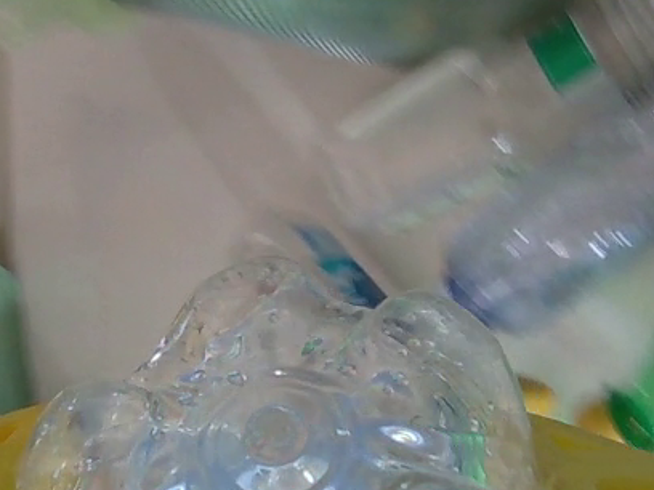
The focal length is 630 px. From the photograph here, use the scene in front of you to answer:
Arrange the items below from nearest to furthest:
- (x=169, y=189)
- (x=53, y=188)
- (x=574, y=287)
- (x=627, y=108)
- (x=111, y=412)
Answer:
1. (x=111, y=412)
2. (x=627, y=108)
3. (x=574, y=287)
4. (x=169, y=189)
5. (x=53, y=188)

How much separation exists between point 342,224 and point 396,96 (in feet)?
0.349

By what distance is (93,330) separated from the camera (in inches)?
22.80

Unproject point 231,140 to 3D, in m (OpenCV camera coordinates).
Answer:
(-0.070, -0.077, 0.452)

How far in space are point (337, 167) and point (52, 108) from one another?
17.55 inches

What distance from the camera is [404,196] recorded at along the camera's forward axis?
0.294 metres

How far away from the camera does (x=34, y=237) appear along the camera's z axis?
0.660m

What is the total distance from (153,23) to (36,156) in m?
0.239

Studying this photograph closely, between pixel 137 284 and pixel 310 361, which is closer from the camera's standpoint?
pixel 310 361

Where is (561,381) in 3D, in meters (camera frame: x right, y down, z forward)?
(0.109, 0.064, 0.307)

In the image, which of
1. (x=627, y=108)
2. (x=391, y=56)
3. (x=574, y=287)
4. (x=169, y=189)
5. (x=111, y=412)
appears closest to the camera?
(x=111, y=412)

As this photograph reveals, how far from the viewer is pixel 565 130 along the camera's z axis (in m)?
0.264

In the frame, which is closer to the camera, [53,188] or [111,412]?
[111,412]

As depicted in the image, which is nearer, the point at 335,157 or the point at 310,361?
the point at 310,361

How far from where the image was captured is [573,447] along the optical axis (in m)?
0.083

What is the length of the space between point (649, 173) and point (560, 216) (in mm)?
36

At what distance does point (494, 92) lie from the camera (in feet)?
0.908

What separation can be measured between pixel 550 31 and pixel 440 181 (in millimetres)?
78

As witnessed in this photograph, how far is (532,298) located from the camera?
0.887 ft

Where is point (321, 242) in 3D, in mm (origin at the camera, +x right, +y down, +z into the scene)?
(-4, -2, 355)

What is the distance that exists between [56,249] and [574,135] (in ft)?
1.726

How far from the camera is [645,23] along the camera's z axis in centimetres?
25.0

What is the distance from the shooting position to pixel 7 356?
2.108 feet
